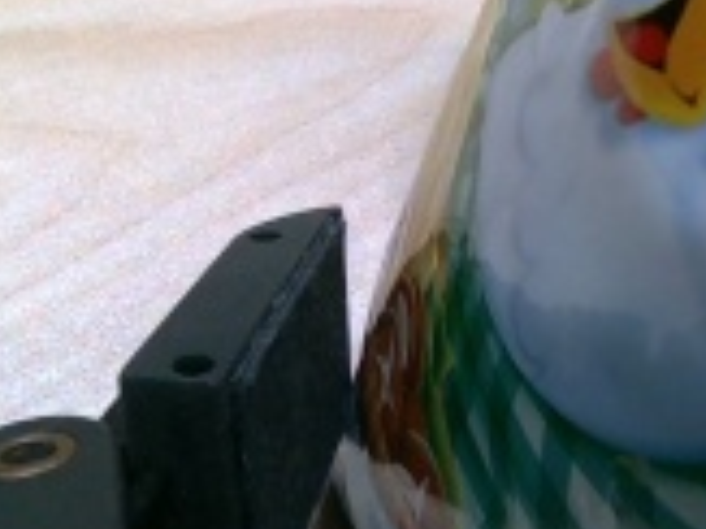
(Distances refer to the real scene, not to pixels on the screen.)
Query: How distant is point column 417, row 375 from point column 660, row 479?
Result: 0.028 meters.
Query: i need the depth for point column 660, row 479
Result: 0.051 meters.
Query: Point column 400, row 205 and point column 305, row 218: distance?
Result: 0.047 meters.
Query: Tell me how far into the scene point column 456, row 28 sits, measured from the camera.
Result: 0.163 meters.
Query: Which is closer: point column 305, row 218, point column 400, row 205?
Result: Point column 305, row 218.
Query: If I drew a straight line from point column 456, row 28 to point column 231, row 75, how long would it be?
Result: 0.040 meters.
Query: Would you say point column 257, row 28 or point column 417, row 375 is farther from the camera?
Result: Point column 257, row 28.
